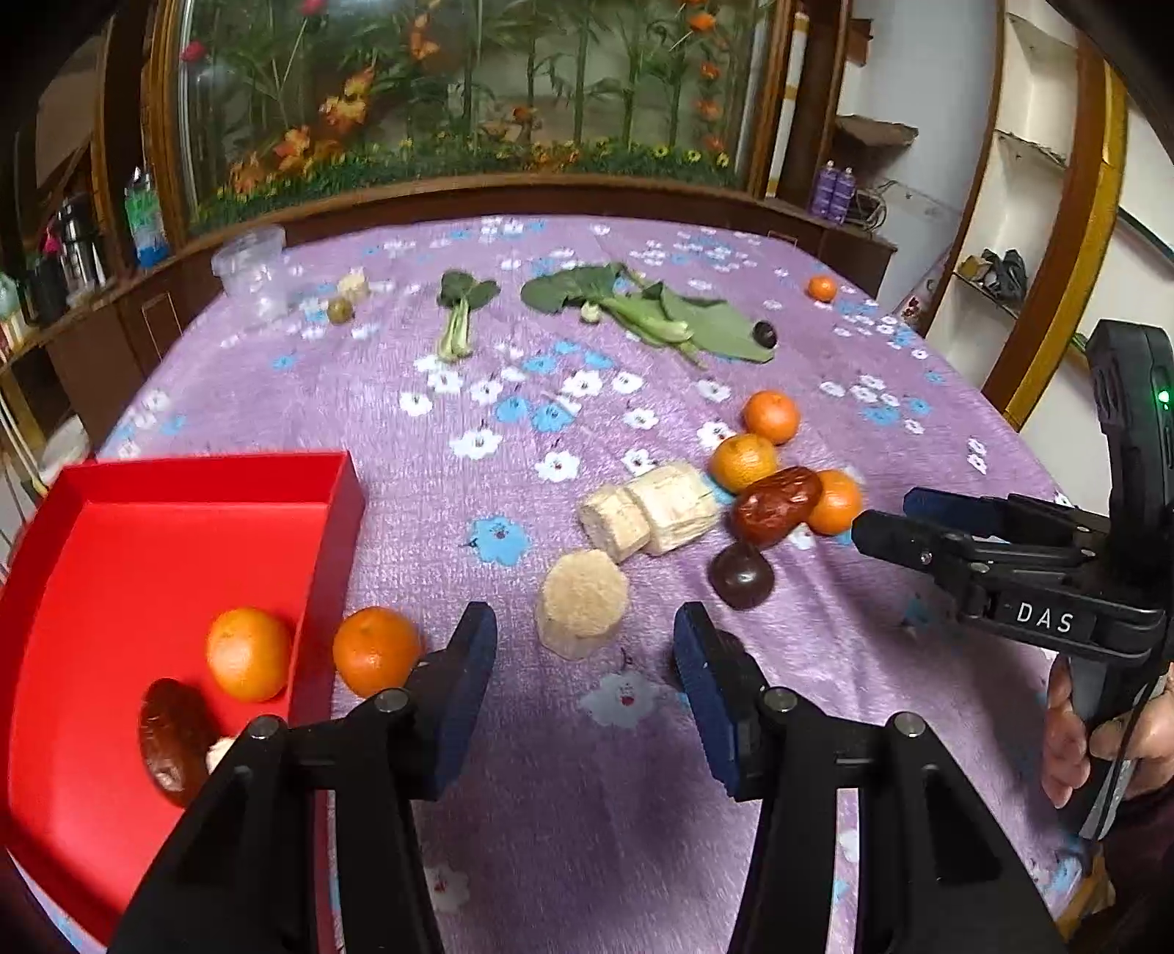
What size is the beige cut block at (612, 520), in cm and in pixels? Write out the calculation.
Physical size ≈ 2.9 cm
Edges: (592, 492), (635, 551)
Size in the image = √((635 − 592)² + (551 − 492)²) = 73 px
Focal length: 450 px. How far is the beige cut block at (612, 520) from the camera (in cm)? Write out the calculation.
Depth = focal length × physical size / size in the image = 450 × 2.9 / 73 = 17.9 cm
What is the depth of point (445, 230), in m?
0.511
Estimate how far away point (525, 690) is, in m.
0.149
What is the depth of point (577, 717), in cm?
14.4
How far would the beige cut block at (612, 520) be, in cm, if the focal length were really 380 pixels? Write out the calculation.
Depth = focal length × physical size / size in the image = 380 × 2.9 / 73 = 15.1 cm
